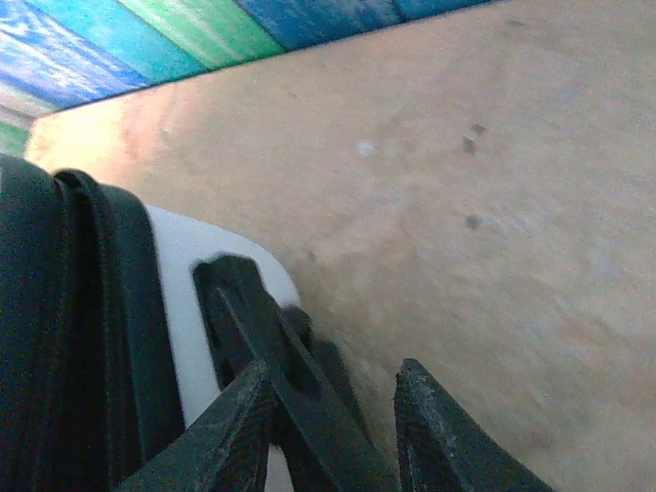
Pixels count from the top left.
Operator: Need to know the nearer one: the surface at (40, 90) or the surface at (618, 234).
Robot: the surface at (618, 234)
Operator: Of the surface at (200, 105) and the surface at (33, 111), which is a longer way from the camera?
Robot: The surface at (33, 111) is deeper.
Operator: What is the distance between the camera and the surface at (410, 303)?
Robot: It's roughly 0.163 m from the lens.
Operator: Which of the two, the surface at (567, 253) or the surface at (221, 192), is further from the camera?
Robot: The farther one is the surface at (221, 192).
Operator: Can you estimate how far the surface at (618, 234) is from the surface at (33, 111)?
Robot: Roughly 0.750 m in a straight line.
